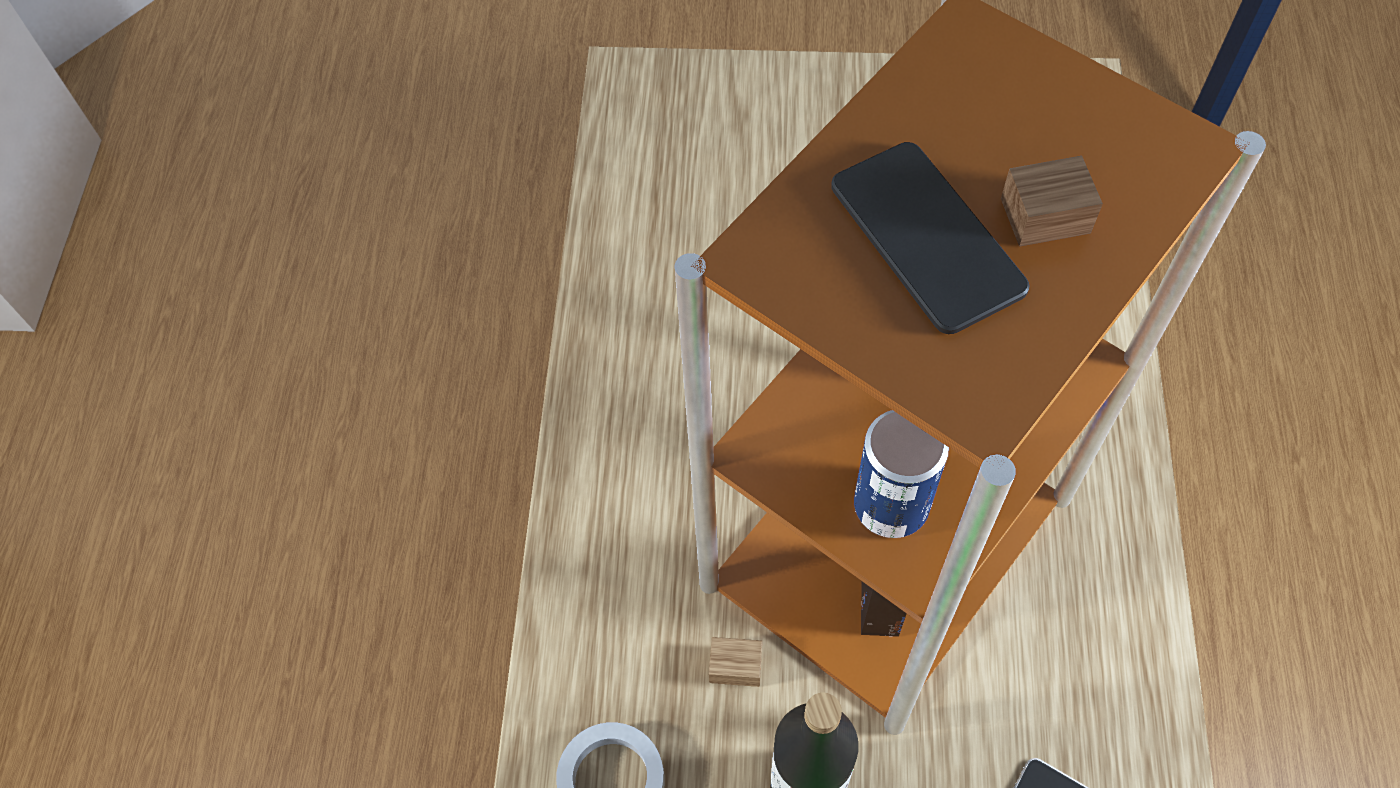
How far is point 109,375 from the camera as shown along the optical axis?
2506 millimetres

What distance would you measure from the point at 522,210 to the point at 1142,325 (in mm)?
1724

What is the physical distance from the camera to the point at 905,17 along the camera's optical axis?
113.77 inches

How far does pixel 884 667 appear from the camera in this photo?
138.3cm

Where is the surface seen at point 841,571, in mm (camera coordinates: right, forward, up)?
(156, 1436, -196)

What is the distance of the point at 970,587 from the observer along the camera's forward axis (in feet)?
4.669

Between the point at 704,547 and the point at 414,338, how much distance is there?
1.354m

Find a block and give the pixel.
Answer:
(1051,200)

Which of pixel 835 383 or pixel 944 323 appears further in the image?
pixel 835 383

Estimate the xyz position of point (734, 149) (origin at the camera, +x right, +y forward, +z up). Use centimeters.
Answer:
(4.6, 173.6, 32.6)

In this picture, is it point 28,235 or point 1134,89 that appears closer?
point 1134,89

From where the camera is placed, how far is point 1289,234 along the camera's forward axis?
8.485 ft

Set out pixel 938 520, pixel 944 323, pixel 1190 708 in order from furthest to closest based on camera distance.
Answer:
pixel 1190 708 → pixel 938 520 → pixel 944 323

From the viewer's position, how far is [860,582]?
4.690 ft

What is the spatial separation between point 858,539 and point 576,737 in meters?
0.414

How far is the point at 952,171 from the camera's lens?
36.50 inches

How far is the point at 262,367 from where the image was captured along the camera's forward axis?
2505 millimetres

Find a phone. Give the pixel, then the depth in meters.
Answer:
(929, 237), 0.890 meters

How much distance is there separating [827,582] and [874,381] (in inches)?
24.48
